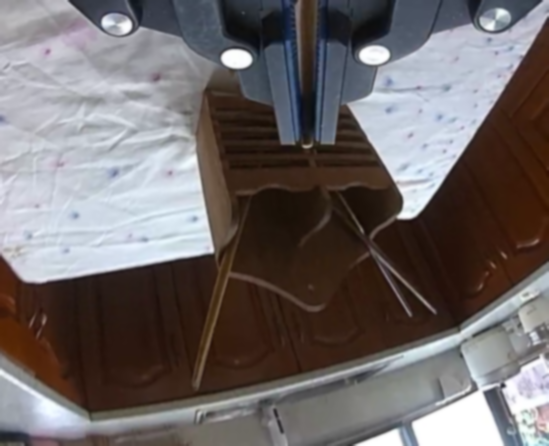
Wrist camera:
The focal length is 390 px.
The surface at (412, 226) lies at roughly 169.1 centimetres from the camera.
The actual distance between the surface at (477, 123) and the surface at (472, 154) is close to 100.9 centimetres.
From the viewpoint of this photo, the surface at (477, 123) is 41.9 centimetres away.
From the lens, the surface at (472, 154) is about 129.5 centimetres away.
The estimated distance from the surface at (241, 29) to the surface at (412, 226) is 173.6 centimetres.
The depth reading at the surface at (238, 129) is 28.2 centimetres.
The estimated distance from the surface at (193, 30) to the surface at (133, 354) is 113.8 centimetres.
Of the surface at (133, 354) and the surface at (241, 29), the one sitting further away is the surface at (133, 354).
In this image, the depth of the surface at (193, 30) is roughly 7.0 centimetres.
